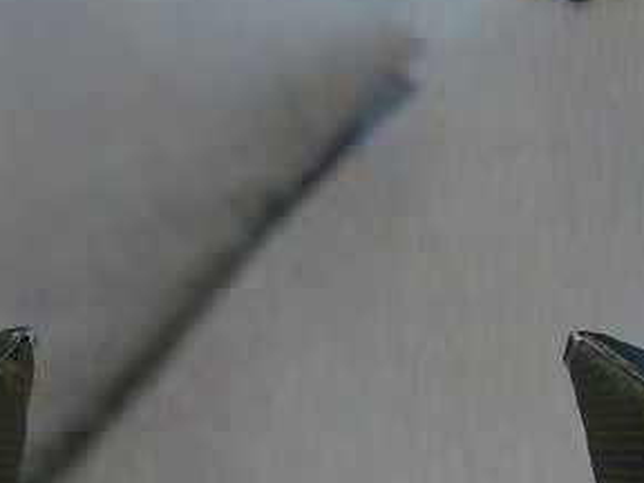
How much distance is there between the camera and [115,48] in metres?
0.428

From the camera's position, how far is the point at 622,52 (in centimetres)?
45.2

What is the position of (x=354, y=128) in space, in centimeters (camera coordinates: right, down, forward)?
(1.4, -5.3, 42.9)

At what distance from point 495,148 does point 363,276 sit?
0.086 metres

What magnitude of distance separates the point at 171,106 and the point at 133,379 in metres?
0.126

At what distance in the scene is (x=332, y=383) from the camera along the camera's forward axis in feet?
1.284

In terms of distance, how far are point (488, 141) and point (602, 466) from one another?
32.4cm

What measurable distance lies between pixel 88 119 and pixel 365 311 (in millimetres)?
154

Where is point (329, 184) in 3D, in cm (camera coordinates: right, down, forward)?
(0.3, -2.6, 41.6)

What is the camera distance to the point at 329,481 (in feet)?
1.242

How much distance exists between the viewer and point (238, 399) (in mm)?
392

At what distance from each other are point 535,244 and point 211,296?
145 mm

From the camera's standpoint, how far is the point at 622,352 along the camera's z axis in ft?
0.357

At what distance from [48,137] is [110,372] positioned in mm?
112

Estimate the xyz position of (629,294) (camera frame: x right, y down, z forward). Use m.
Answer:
(0.132, 0.023, 0.407)

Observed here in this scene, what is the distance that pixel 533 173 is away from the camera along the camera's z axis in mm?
422

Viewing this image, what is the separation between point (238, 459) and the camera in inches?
15.18

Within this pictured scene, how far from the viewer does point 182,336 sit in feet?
1.312
